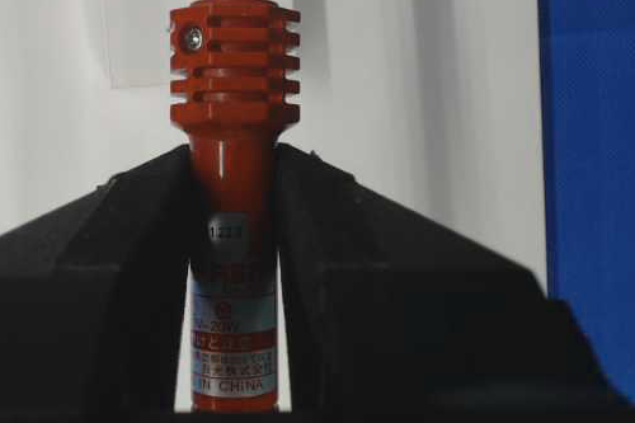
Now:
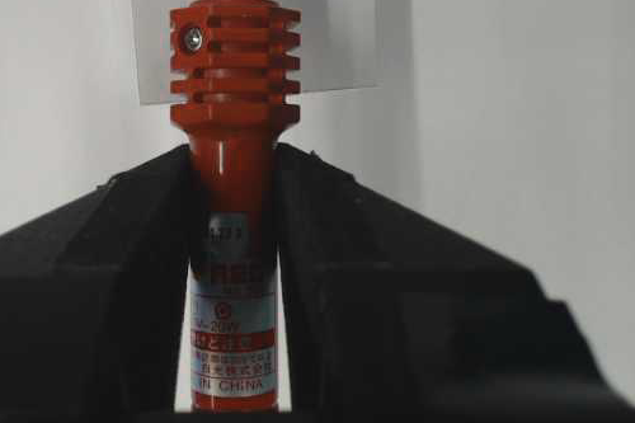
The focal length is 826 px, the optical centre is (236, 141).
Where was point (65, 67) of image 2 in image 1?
[53, 70]
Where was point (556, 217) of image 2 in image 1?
[456, 193]
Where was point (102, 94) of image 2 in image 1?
[83, 91]
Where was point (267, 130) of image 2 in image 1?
on the gripper
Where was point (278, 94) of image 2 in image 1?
on the gripper
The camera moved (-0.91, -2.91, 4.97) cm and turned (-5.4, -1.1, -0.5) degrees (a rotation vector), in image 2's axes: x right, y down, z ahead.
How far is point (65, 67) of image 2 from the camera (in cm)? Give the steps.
In image 1: (53, 70)
Lens distortion: small
Corrected for the turn = (53, 70) rotated by (5.4, 1.1, 0.5) degrees = (68, -10)
Parallax in y = -10 - 67 = -77 px
Pixels from centre = -10 - 141 = -151 px
Depth = (focal length · move down - pixels from centre · move ahead) / parallax = (826 · (-2.91) - (-151) · 4.97) / (-77) = (-2403.66 - (-750.47)) / (-77) = -1653.19 / (-77) = 21.5 cm
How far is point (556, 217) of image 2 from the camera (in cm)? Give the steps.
In image 1: (456, 193)
Lens distortion: small
Corrected for the turn = (456, 193) rotated by (5.4, 1.1, 0.5) degrees = (473, 117)
Parallax in y = 117 - 217 = -100 px
Pixels from centre = 117 - 141 = -24 px
Depth = (focal length · move down - pixels from centre · move ahead) / parallax = (826 · (-2.91) - (-24) · 4.97) / (-100) = (-2403.66 - (-119.28)) / (-100) = -2284.38 / (-100) = 22.8 cm
